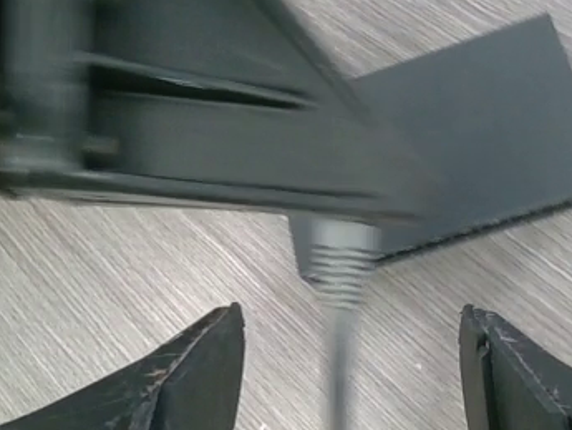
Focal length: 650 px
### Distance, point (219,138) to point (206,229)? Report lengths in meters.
approx 0.241m

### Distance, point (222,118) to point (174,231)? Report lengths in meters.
approx 0.251m

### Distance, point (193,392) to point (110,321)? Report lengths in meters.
approx 0.285m

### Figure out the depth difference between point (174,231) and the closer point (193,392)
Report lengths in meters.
Close to 0.276m.

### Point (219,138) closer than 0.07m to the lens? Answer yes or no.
No

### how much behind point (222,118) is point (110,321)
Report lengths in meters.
By about 0.239m.

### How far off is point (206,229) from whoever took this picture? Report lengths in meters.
0.378m from the camera.

